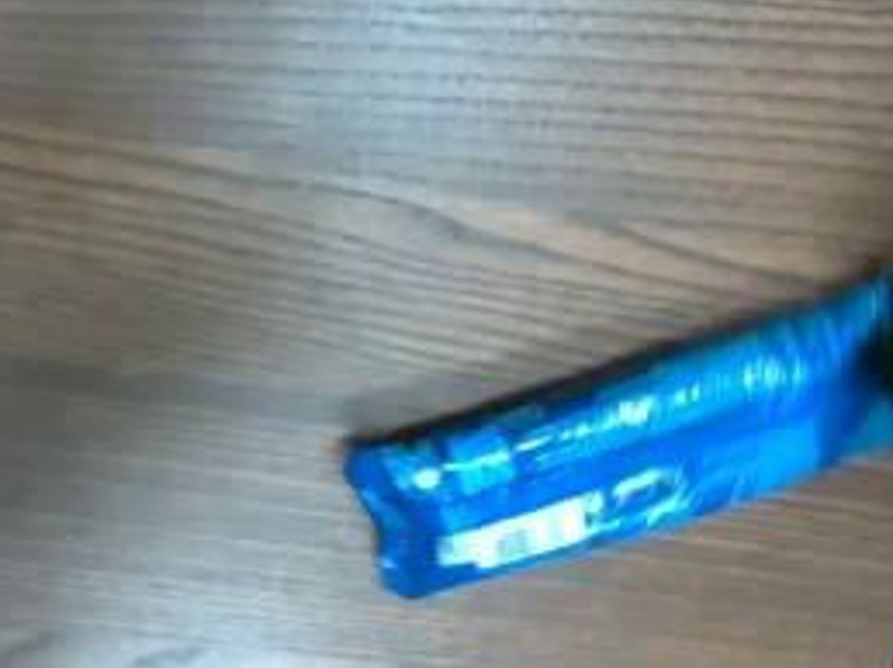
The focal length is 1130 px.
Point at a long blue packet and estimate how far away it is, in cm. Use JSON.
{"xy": [628, 451], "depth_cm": 37.1}
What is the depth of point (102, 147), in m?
0.345
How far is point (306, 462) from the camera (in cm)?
37.2
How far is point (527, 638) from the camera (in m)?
0.395
